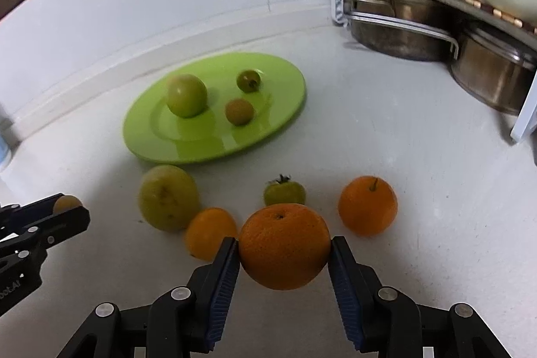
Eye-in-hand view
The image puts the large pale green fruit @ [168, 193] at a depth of 17cm.
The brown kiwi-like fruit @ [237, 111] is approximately 3cm in width.
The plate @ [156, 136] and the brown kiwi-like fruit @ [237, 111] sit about 10cm from each other.
